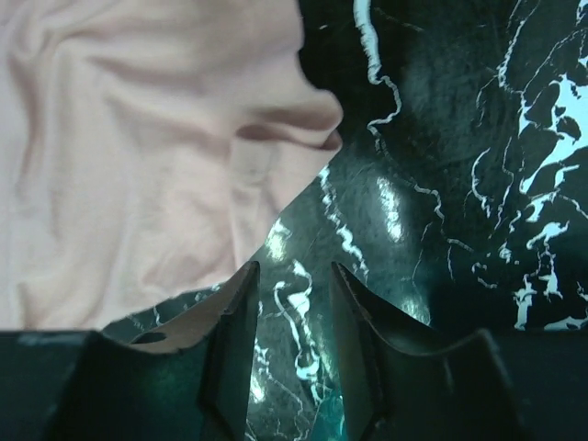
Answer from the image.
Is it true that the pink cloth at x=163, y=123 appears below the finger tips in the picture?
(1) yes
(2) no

2

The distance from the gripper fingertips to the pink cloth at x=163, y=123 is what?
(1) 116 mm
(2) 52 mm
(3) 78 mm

1

